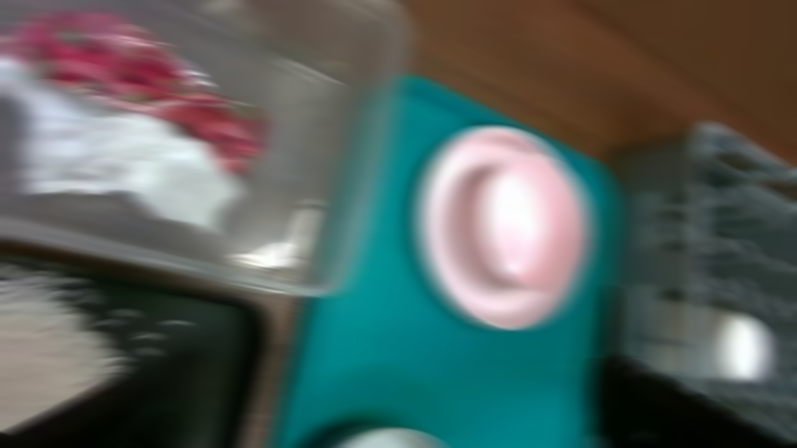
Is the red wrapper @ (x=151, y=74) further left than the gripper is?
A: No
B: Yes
B
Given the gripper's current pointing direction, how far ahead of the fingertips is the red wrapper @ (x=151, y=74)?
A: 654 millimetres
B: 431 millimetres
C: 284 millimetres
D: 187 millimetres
D
